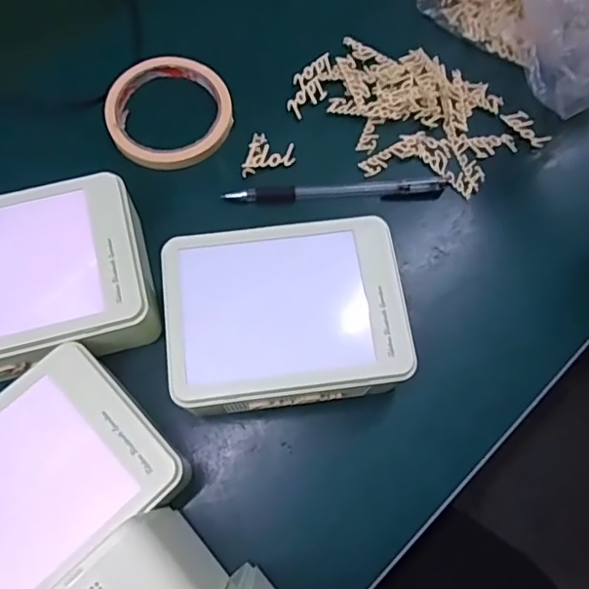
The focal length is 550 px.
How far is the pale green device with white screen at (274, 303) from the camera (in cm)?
34.1
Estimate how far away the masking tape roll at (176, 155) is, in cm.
41.8
